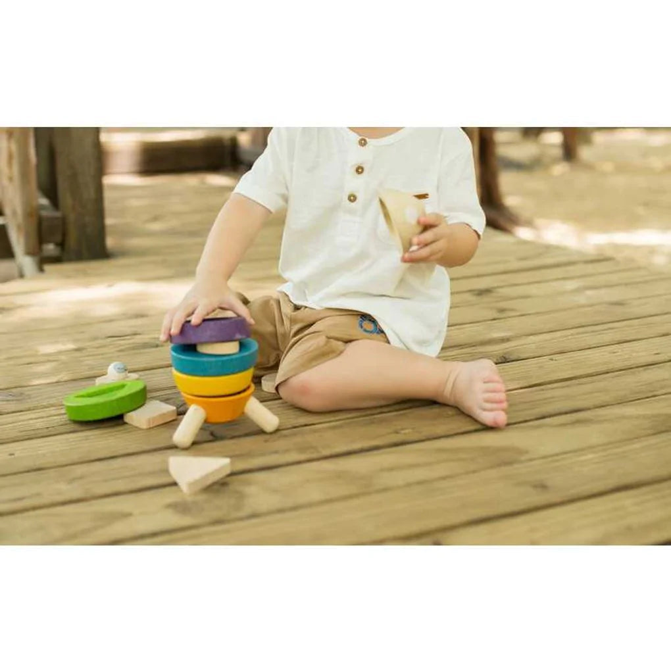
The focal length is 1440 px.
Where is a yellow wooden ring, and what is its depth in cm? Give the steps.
Location: (212, 383)
Edges: (175, 383), (250, 381)
Span in pixels = √((250 − 175)² + (383 − 381)²) = 75 px
Actual span ≈ 8.4 cm
Depth = focal length × actual span ÷ span in pixels = 1440 × 8.4 ÷ 75 = 161.3 cm
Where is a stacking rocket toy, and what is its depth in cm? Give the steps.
Location: (216, 375)
Edges: (212, 320), (219, 423)
Span in pixels = √((219 − 212)² + (423 − 320)²) = 103 px
Actual span ≈ 11.5 cm
Depth = focal length × actual span ÷ span in pixels = 1440 × 11.5 ÷ 103 = 160.8 cm
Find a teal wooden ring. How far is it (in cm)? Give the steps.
Location: (213, 362)
Edges: (172, 362), (258, 358)
Span in pixels = √((258 − 172)² + (362 − 358)²) = 86 px
Actual span ≈ 9.5 cm
Depth = focal length × actual span ÷ span in pixels = 1440 × 9.5 ÷ 86 = 159.1 cm
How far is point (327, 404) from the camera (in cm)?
168.9
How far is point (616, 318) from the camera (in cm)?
209.4
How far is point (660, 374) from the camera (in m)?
1.819
